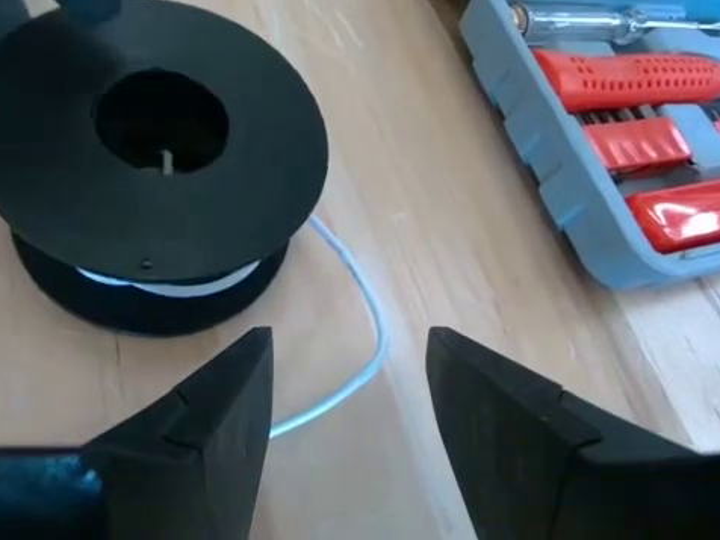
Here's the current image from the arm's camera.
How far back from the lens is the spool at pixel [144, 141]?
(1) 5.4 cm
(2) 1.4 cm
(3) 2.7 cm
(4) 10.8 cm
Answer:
(4)
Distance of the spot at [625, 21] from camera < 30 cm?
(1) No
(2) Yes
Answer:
(2)
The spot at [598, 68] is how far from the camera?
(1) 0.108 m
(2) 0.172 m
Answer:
(2)
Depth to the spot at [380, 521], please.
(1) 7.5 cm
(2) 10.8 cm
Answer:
(2)
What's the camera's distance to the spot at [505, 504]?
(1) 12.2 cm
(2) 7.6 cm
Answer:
(2)
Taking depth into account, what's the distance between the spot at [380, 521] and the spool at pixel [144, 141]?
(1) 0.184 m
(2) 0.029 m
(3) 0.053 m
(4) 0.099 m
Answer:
(4)
